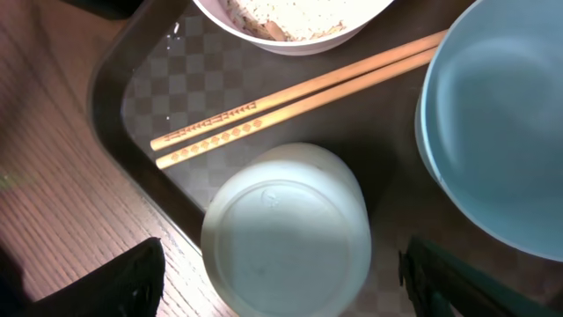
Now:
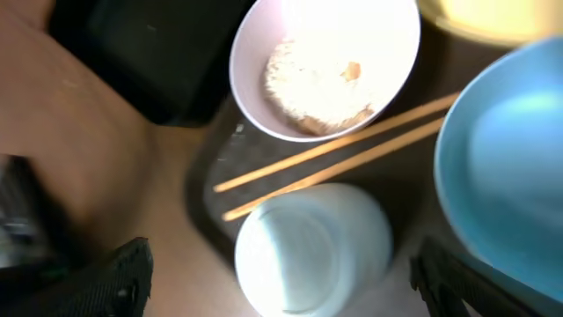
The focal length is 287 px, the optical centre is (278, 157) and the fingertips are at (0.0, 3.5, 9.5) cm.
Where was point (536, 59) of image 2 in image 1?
out of view
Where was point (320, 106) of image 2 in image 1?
[288, 11]
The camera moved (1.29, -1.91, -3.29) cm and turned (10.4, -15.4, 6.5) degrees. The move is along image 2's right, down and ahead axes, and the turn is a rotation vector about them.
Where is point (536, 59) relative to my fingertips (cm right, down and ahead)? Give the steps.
In image 1: out of view, so can't triangulate
Depth by eye ≈ 13.2 cm
Right of the camera ≈ 12.0 cm
Down from the camera ≈ -4.6 cm
Offset = (right, down, depth) - fingertips = (12.0, -4.6, 13.2) - (0.0, 3.5, 9.5) = (12.0, -8.1, 3.7) cm
If I closed now, would that point be between the fingertips? no
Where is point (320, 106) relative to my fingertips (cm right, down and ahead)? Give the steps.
In image 1: (288, 11)
Lens distortion: small
Without the rotation = (288, 11) rotated by (-10.4, 15.4, -6.5) degrees = (351, 63)
Parallax in y = 63 - 106 = -43 px
Pixels from centre = 63 - 157 = -94 px
Depth = (focal length · move down - pixels from centre · move ahead) / parallax = (287 · (-1.91) - (-94) · (-3.29)) / (-43) = (-548.17 - 309.26) / (-43) = -857.43 / (-43) = 19.9 cm
Right of the camera = (x - centre x) · depth / focal length = (320 - 278) · 19.9 / 287 = 2.9 cm
Down from the camera = (y - centre y) · depth / focal length = (106 - 157) · 19.9 / 287 = -3.5 cm
Offset = (right, down, depth) - fingertips = (2.9, -3.5, 19.9) - (0.0, 3.5, 9.5) = (2.9, -7.0, 10.4) cm
If I closed now, would that point be between the fingertips? no
